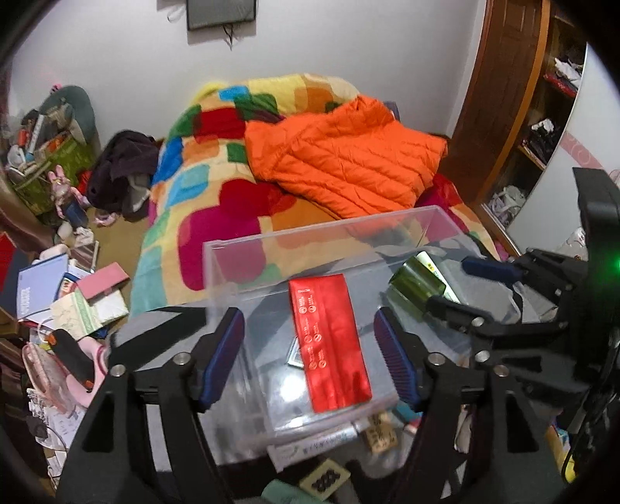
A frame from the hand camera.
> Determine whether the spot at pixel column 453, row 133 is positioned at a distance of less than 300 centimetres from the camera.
Yes.
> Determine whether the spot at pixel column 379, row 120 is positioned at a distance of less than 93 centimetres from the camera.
Yes.
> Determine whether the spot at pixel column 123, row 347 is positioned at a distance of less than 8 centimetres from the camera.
No.
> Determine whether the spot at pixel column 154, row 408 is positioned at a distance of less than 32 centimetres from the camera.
Yes.
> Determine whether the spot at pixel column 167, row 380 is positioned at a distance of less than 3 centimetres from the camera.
No.
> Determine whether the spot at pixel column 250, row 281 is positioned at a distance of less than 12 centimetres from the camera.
No.
